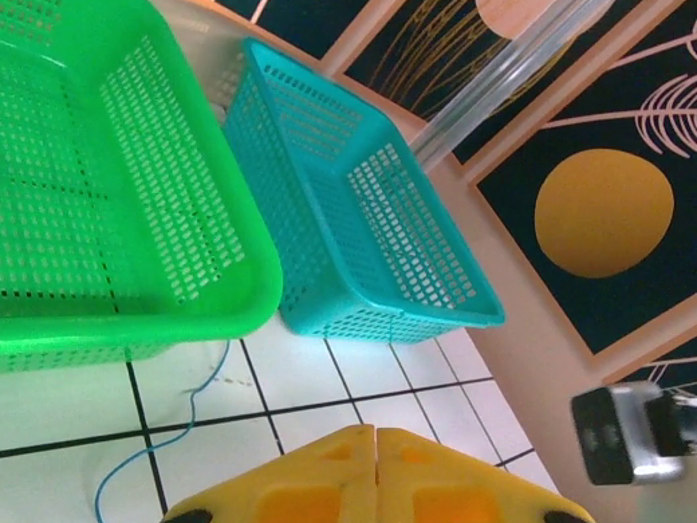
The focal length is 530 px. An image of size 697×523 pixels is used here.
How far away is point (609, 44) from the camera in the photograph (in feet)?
2.357

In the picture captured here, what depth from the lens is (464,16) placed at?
0.699 meters

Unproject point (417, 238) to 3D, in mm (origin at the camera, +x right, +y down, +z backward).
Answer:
(86, -29, -657)

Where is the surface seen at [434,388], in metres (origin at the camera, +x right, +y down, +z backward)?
(0.096, 0.141, -0.588)

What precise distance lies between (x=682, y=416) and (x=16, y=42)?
1.785 feet

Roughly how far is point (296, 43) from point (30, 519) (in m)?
0.541

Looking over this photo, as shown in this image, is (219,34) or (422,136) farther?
(422,136)

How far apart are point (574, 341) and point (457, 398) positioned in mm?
213

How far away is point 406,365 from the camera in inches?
22.79

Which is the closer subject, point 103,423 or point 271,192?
point 103,423

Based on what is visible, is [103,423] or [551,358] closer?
[103,423]

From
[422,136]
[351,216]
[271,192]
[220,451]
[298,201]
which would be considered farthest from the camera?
[422,136]

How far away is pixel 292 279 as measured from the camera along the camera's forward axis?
18.54 inches

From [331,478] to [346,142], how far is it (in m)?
0.683

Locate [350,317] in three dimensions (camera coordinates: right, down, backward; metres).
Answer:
(0.002, 0.047, -0.452)

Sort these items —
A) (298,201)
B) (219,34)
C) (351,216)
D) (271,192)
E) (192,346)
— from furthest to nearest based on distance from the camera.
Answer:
1. (351,216)
2. (219,34)
3. (271,192)
4. (298,201)
5. (192,346)

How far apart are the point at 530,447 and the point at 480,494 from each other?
2.139ft

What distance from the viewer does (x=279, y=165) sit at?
1.593 feet

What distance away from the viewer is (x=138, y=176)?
0.436 m

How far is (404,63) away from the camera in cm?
72.7

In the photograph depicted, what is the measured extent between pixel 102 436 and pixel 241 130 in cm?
34.3

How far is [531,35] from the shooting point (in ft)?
2.505

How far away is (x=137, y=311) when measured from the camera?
377 mm
